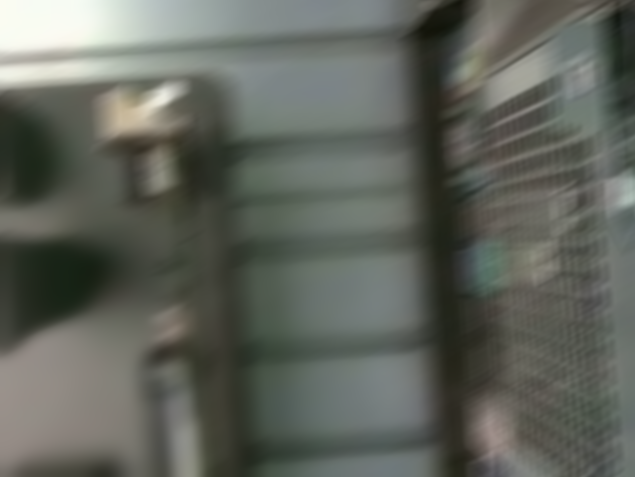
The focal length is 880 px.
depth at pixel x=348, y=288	349 mm
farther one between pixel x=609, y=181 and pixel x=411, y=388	Pixel x=411, y=388
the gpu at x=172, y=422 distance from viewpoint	265 mm
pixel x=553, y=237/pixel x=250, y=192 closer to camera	Pixel x=553, y=237
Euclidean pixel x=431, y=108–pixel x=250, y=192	77 mm
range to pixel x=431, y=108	335 mm
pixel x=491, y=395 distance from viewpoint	315 mm
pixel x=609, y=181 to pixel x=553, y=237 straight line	41 mm
